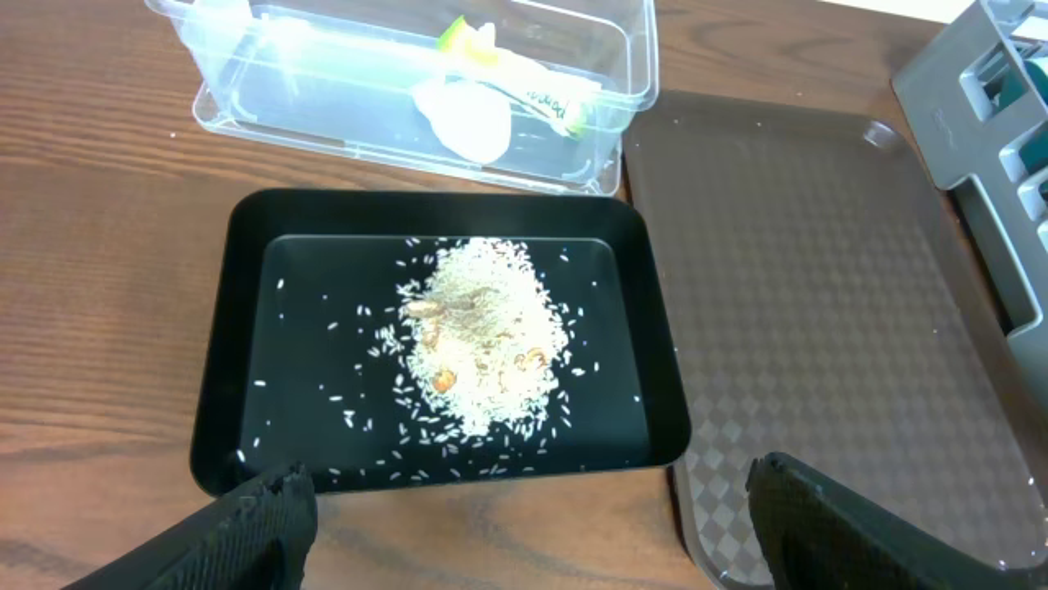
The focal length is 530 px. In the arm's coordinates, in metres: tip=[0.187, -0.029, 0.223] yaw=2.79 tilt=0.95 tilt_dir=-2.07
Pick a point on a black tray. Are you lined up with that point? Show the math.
Black tray: at (318, 240)
Spot straight below the gripper: (441, 544)
Error right in the image ≈ -0.100 m
Error up in the image ≈ 0.189 m
Image right, in the arm's axes = (cos(yaw), sin(yaw)) = (cos(2.79), sin(2.79)) = (-0.939, 0.344)
Image up, in the arm's axes = (-sin(yaw), cos(yaw)) = (-0.344, -0.939)
Move = error right × image right + error up × image up = -0.100 × (-0.939, 0.344) + 0.189 × (-0.344, -0.939) = (0.029, -0.212) m
Target = tip + move = (0.187, -0.029) + (0.029, -0.212) = (0.216, -0.241) m
Distance to move = √(0.029² + (-0.212)²) = 0.214 m
Lined up (within 0.02 m)? 0.214 ≥ 0.02, so no
